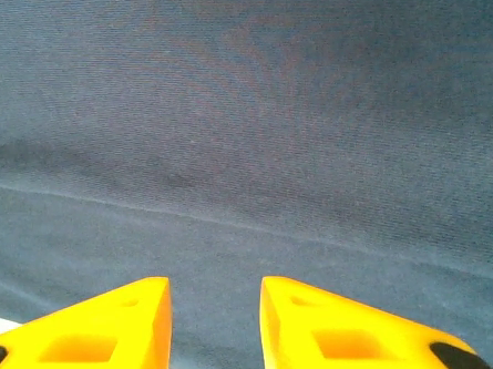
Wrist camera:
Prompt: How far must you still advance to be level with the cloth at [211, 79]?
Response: roughly 63 millimeters

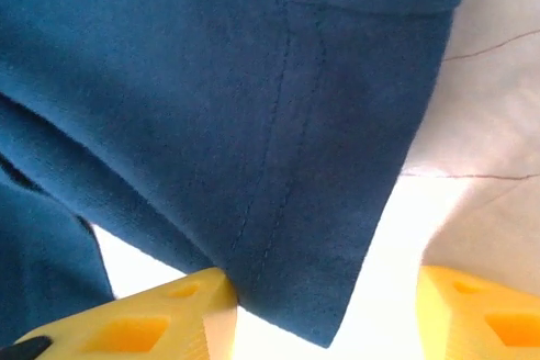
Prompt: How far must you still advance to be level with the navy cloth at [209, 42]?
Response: roughly 11 millimeters

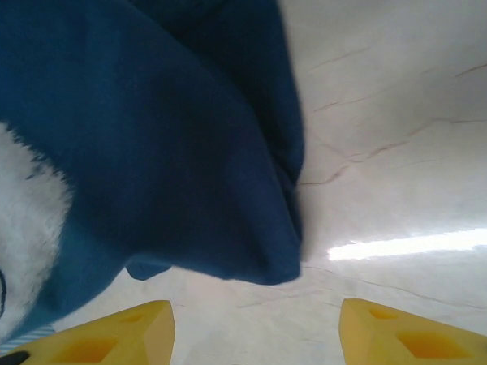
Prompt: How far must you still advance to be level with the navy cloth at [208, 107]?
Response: roughly 72 millimeters

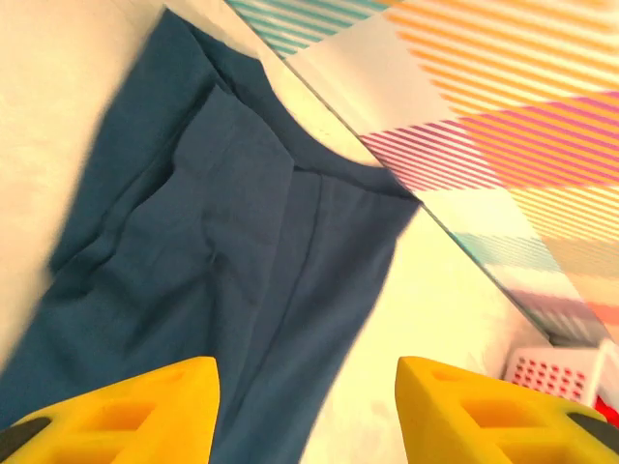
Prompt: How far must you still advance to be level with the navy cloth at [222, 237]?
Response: roughly 128 millimeters

